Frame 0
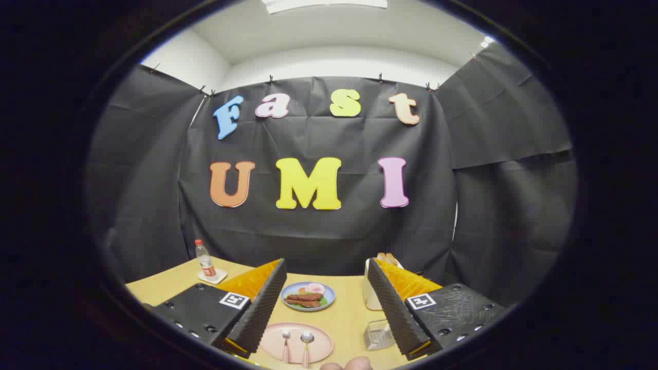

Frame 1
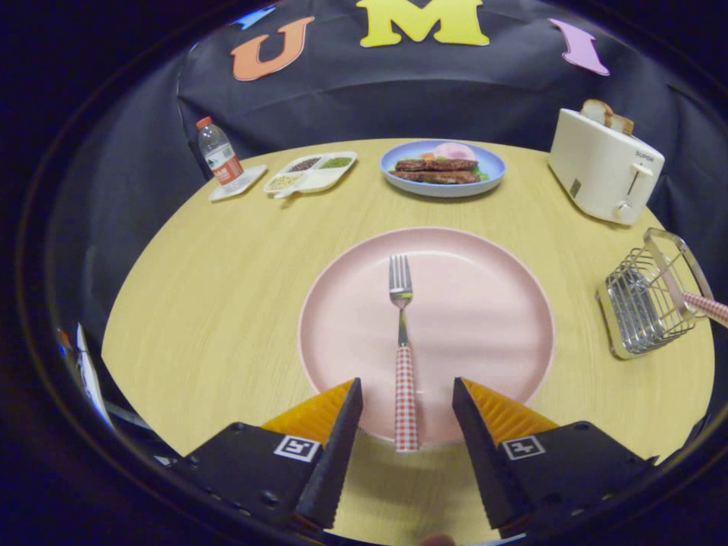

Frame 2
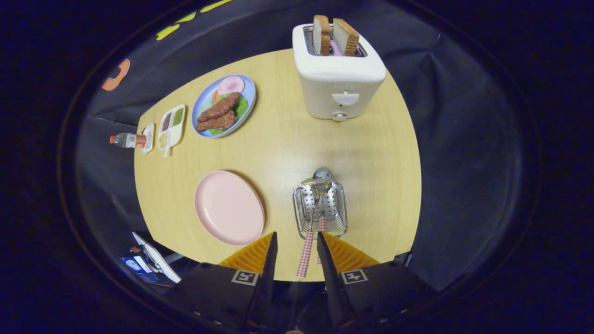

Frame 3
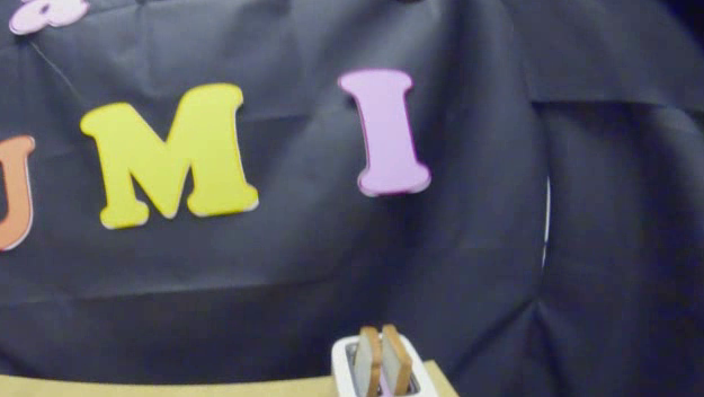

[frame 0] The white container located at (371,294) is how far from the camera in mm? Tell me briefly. The camera sees the white container located at (371,294) at a depth of 413 mm.
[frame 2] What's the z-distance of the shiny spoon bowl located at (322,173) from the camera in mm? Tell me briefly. The distance from the camera to the shiny spoon bowl located at (322,173) is 303 mm.
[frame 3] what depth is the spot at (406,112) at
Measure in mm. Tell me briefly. Measured from the camera, the spot at (406,112) is 762 mm away.
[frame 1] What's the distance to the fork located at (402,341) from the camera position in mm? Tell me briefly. In camera coordinates, the fork located at (402,341) has a depth of 173 mm.
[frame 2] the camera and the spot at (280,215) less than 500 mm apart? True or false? True.
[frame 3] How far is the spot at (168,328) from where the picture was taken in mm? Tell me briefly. The range from the camera to the spot at (168,328) is 650 mm.
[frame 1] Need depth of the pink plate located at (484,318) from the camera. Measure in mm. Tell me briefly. The camera is separated from the pink plate located at (484,318) by 177 mm.
